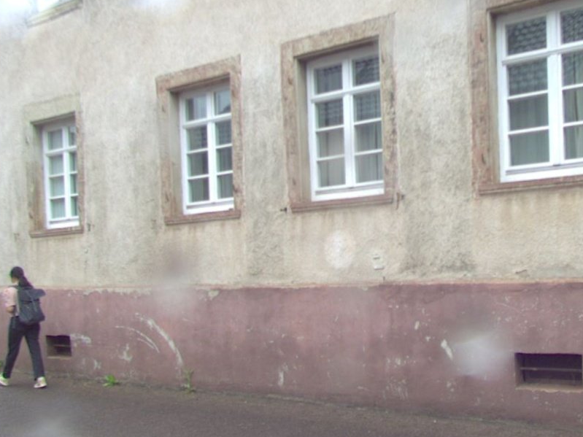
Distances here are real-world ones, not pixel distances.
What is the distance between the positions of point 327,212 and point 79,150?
13.7 ft

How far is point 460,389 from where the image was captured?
6.25 metres

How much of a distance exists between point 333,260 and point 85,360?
4.26 m

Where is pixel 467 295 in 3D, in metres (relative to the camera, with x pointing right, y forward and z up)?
(1.54, 6.24, -0.66)

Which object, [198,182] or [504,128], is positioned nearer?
[504,128]

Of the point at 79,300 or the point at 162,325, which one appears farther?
the point at 79,300

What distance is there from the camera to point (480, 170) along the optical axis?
20.8 ft

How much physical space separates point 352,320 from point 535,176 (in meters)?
2.16

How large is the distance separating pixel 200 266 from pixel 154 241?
87 cm

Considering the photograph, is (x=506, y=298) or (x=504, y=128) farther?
(x=504, y=128)

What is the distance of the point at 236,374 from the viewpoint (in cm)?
803

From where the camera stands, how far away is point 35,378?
9622 mm

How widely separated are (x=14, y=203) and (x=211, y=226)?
13.4ft

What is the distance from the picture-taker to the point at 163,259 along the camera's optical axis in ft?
29.3

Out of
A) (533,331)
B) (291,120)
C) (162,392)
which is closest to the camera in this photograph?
(533,331)

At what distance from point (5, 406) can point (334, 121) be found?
4.87 meters

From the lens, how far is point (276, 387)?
7.65m

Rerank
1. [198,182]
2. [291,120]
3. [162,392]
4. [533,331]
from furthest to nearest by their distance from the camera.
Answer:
[198,182] > [162,392] > [291,120] > [533,331]

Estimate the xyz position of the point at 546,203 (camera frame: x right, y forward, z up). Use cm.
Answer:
(211, 590, 13)

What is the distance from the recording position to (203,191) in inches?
370

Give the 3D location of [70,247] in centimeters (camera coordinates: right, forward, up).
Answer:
(-294, 1006, -40)

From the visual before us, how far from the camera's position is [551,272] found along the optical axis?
19.2 feet

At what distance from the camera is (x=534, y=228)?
19.5ft
